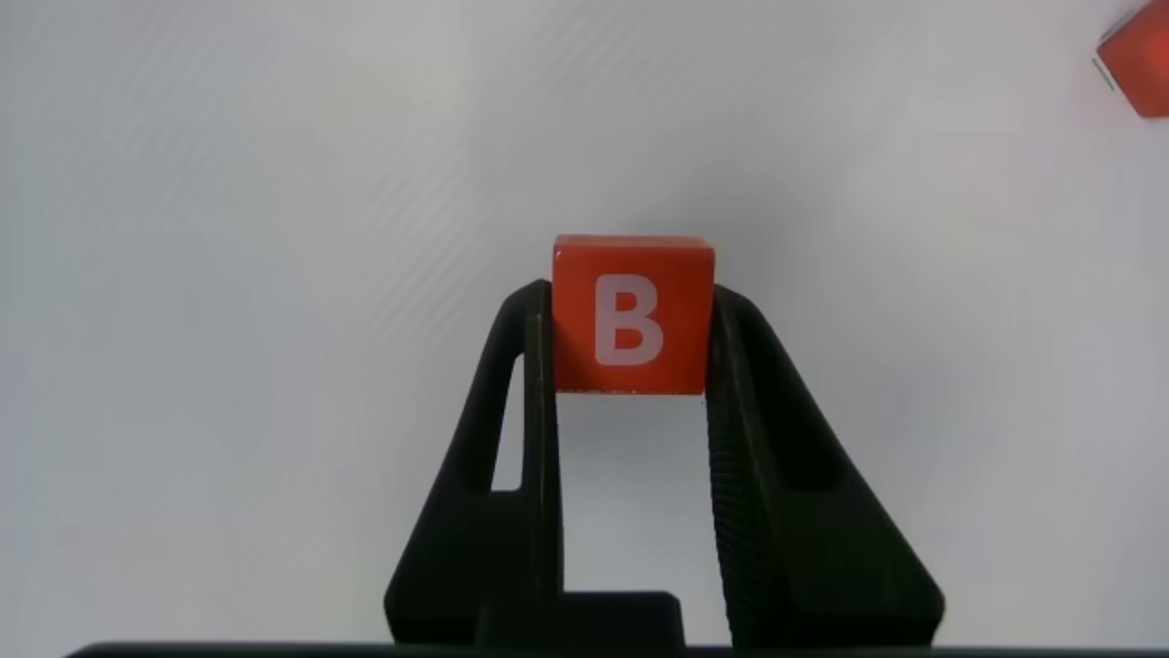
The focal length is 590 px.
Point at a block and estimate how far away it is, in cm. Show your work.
Location: (631, 280)
Edges: (633, 236), (633, 392)
Size in pixels = 392 - 236 = 156 px
Real size ≈ 3.0 cm
Depth = focal length × real size / size in pixels = 590 × 3.0 / 156 = 11.3 cm
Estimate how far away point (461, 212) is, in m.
0.192
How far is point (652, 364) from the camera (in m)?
0.114
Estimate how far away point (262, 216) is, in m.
0.190
